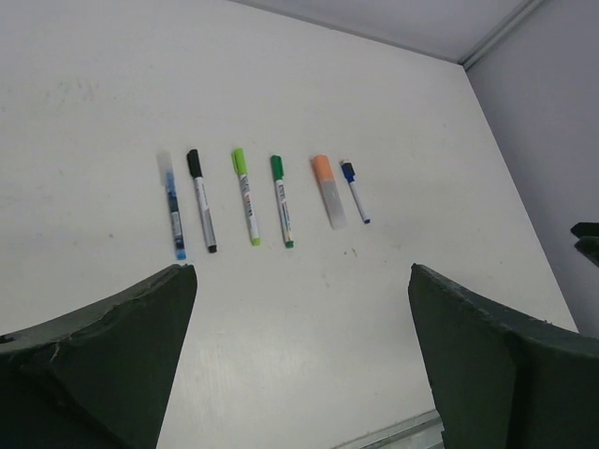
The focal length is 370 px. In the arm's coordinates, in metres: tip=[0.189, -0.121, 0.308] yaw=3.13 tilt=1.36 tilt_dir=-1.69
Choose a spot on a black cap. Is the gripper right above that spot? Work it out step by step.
Black cap: pixel (192, 156)
Spot straight below the gripper: (175, 354)
Error right in the image ≈ -0.019 m (measured in the arm's xy plane; from this camera angle, the point appears right of the landing spot)
Error up in the image ≈ 0.243 m
Image right, in the arm's axes = (cos(yaw), sin(yaw)) = (cos(3.13), sin(3.13)) = (-1.000, 0.012)
Image up, in the arm's axes = (-sin(yaw), cos(yaw)) = (-0.012, -1.000)
Move = error right * image right + error up * image up = -0.019 * (-1.000, 0.012) + 0.243 * (-0.012, -1.000) = (0.016, -0.243) m
Target = tip + move = (0.189, -0.121) + (0.016, -0.243) = (0.205, -0.364) m
Distance to move = sqrt(0.016^2 + (-0.243)^2) = 0.244 m
Lined up (within 0.02 m)? 0.244 >= 0.02, so no
